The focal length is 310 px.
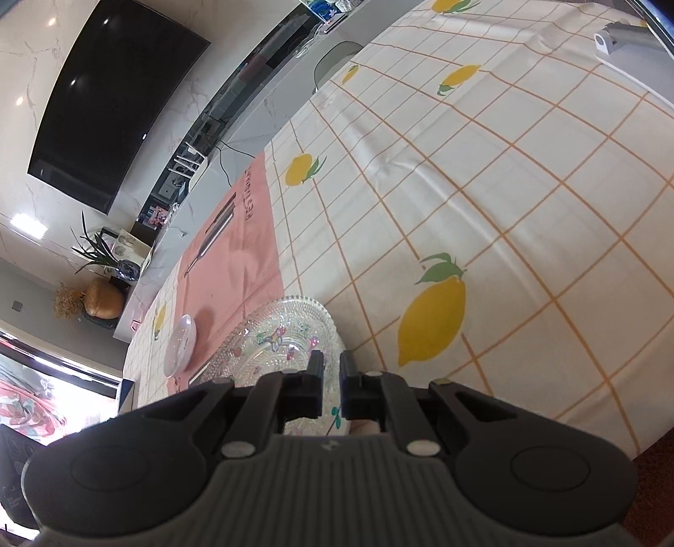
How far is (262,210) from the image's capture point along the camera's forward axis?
1.314ft

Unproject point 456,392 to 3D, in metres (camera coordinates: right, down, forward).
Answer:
(0.035, 0.030, 0.080)

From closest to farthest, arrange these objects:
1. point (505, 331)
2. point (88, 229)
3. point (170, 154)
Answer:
point (505, 331)
point (170, 154)
point (88, 229)

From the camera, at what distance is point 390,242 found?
0.215 meters

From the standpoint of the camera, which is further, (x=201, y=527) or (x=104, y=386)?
(x=104, y=386)

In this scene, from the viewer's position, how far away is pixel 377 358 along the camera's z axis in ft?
0.606

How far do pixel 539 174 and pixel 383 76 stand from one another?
265 mm

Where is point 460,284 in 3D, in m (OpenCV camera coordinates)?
(0.071, 0.000, 0.164)

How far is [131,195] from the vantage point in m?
1.640

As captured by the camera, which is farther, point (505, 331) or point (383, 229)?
point (383, 229)

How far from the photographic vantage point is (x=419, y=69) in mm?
275

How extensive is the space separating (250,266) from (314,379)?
0.906ft

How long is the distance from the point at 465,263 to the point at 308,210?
18.7 centimetres

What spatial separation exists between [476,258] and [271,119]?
1431mm

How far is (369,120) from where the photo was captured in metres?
0.300

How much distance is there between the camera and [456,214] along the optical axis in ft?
0.599

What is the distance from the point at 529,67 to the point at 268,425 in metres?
0.286

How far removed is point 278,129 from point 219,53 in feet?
1.805

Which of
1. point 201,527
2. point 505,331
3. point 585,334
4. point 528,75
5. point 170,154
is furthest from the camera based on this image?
point 170,154

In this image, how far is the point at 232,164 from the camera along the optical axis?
144.4 centimetres

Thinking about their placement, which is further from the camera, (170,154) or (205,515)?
(170,154)

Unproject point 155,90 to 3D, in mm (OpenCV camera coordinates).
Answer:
(-873, -962, 1169)

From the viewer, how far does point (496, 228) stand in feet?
0.522
